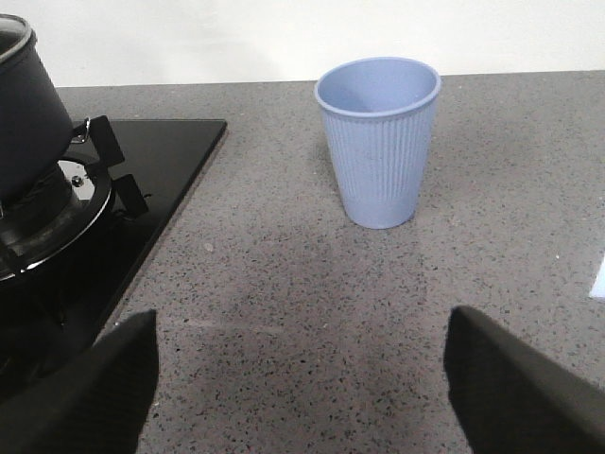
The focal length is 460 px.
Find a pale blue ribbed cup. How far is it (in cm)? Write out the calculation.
Pixel: (376, 101)
Edges: (370, 59), (410, 216)
Size in the image = √((410 − 370)² + (216 − 59)²) = 162 px
True size ≈ 11.9 cm
Depth = focal length × true size / size in the image = 460 × 11.9 / 162 = 33.8 cm
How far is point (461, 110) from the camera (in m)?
0.467
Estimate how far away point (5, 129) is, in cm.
31.4
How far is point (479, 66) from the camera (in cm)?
51.4
